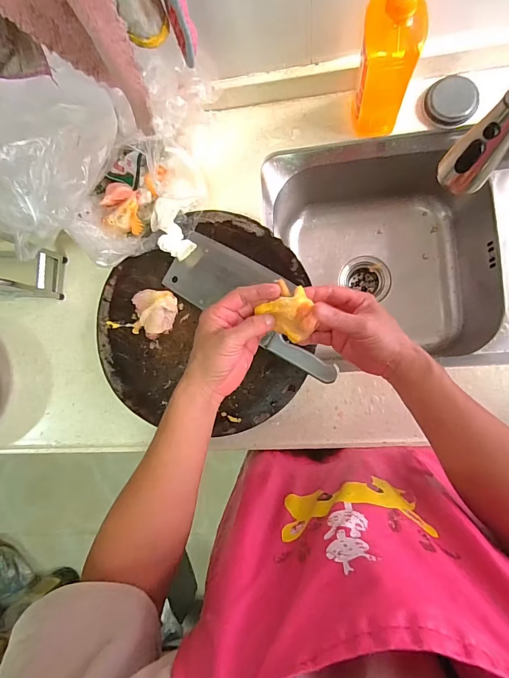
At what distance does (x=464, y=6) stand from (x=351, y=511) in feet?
2.424

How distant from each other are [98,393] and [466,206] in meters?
0.780

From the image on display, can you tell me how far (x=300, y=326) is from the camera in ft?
1.291

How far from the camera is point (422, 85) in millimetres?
610

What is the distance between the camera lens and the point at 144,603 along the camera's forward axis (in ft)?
1.045

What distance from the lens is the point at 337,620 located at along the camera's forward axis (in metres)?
0.197

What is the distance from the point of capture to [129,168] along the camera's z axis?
605 mm

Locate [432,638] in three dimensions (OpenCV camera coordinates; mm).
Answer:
(86, 144, 174)

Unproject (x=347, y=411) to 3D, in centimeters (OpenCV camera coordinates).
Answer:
(15.0, 11.8, 58.7)

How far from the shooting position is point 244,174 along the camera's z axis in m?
0.642

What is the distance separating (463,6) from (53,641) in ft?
3.005

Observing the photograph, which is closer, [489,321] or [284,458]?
[284,458]

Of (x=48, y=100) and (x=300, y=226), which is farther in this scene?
(x=300, y=226)

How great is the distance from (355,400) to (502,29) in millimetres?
587

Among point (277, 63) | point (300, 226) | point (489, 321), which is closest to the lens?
point (277, 63)

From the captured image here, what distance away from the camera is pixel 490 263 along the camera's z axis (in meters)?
0.633

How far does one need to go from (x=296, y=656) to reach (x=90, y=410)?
1.874 ft

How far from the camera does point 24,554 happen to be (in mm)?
1498

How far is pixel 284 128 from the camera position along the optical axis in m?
0.634

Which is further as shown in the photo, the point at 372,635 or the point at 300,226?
the point at 300,226

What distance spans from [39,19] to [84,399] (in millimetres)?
533

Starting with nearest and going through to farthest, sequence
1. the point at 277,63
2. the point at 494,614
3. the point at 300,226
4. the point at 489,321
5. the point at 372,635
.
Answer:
the point at 372,635 → the point at 494,614 → the point at 277,63 → the point at 489,321 → the point at 300,226

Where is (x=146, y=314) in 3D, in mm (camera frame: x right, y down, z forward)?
(-175, -40, 589)
